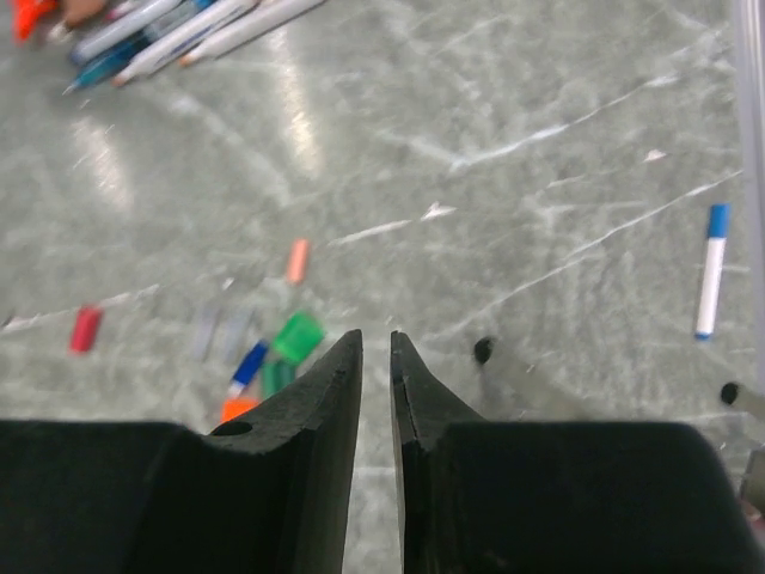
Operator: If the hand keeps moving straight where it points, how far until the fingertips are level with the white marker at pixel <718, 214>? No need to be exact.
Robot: 23 centimetres
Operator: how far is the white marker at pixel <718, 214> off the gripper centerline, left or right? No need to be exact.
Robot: right by 29 centimetres
